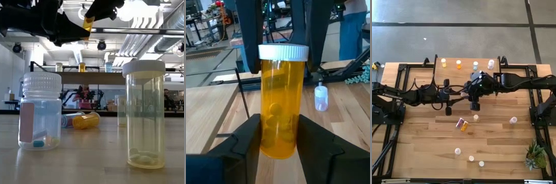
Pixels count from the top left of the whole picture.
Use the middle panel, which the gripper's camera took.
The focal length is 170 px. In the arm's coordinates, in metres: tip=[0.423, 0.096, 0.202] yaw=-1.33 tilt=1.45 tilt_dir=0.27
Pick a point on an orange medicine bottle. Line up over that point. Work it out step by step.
Orange medicine bottle: pixel (279, 110)
Where the gripper would land: (280, 122)
Offset right in the image ≈ 0.002 m
Offset up in the image ≈ -0.015 m (as if seen from straight overhead; perspective puts the point's pixel above the landing spot)
Image right, in the arm's axes = (cos(yaw), sin(yaw)) = (cos(-1.33), sin(-1.33)) = (0.238, -0.971)
Image up, in the arm's axes = (-sin(yaw), cos(yaw)) = (0.971, 0.238)
Move = offset right * image right + offset up * image up = 0.002 * (0.238, -0.971) + (-0.015) * (0.971, 0.238) = (-0.014, -0.006) m
New position = tip + move = (0.423, 0.096) + (-0.014, -0.006) = (0.409, 0.090) m
Length of the move = sqrt((-0.014)^2 + (-0.006)^2) = 0.015 m
Lined up before moving (within 0.02 m)? 0.015 < 0.02, so yes
